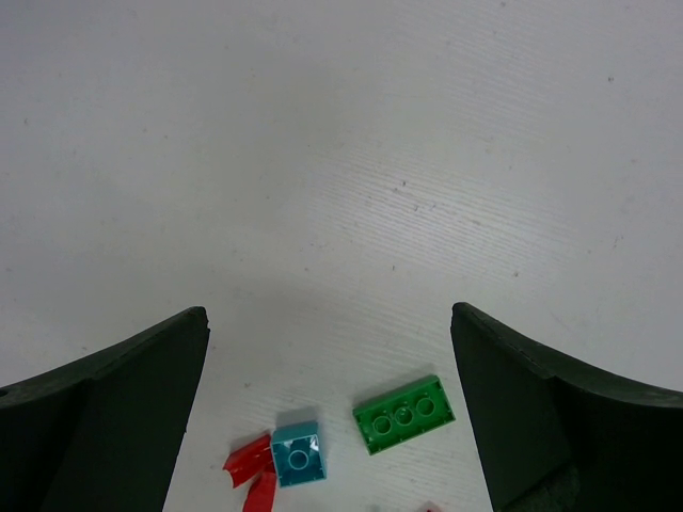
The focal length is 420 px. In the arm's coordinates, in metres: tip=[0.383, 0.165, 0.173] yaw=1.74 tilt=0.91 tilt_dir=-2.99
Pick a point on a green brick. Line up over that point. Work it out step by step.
Green brick: pixel (404, 413)
Spot straight below the gripper: (332, 295)
Error right in the image ≈ 0.050 m
Error up in the image ≈ -0.081 m
Image right, in the arm's axes = (cos(yaw), sin(yaw)) = (cos(1.74), sin(1.74)) = (-0.168, 0.986)
Image up, in the arm's axes = (-sin(yaw), cos(yaw)) = (-0.986, -0.168)
Move = error right × image right + error up × image up = 0.050 × (-0.168, 0.986) + (-0.081) × (-0.986, -0.168) = (0.071, 0.063) m
New position = tip + move = (0.383, 0.165) + (0.071, 0.063) = (0.454, 0.228) m
Distance to move = √(0.071² + 0.063²) = 0.095 m
Already lined up (within 0.02 m)? 0.095 ≥ 0.02, so no
